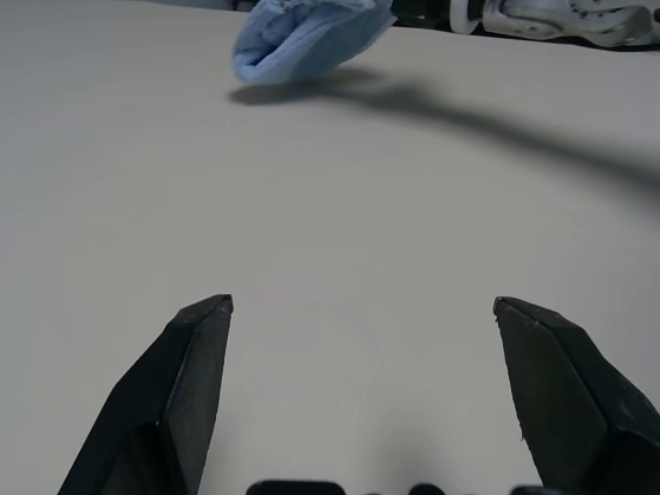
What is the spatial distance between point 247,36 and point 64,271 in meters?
0.27

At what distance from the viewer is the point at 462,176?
34.8cm

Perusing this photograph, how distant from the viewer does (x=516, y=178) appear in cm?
34.7

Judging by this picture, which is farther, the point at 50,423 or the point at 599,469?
the point at 50,423

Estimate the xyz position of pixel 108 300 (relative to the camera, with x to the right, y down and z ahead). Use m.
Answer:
(-0.115, 0.028, 0.236)

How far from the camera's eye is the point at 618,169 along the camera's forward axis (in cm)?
36.2

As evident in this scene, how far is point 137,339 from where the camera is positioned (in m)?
0.22

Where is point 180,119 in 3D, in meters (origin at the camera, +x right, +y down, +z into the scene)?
(-0.138, -0.117, 0.426)

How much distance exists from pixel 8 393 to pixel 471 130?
0.38 metres

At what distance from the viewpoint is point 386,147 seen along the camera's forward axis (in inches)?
15.21

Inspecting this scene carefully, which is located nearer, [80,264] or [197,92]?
[80,264]

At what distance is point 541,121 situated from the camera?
43.7 centimetres

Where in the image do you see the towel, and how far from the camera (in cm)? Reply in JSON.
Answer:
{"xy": [301, 26], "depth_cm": 40.5}

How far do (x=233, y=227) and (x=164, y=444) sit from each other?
0.23 m

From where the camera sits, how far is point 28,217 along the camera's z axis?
295 mm

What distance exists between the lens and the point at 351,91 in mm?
492

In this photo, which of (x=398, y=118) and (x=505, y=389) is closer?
(x=505, y=389)

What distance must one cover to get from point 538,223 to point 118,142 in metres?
0.33
